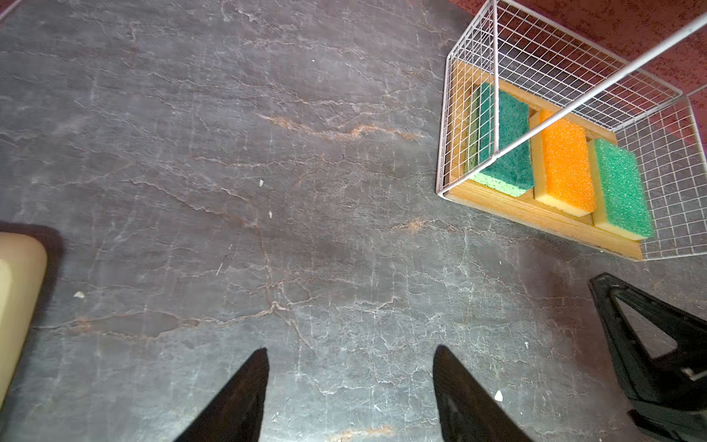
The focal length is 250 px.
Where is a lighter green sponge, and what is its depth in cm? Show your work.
Pixel: (621, 187)
Edges: (610, 142), (625, 238)
Size in the image = √((625 - 610)² + (238 - 142)²) = 97 px
Actual size ≈ 12.3 cm
Distance = focal length × actual size / size in the image = 250 × 12.3 / 97 = 31.7 cm
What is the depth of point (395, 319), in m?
0.227
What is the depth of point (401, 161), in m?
0.276
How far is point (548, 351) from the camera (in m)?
0.261
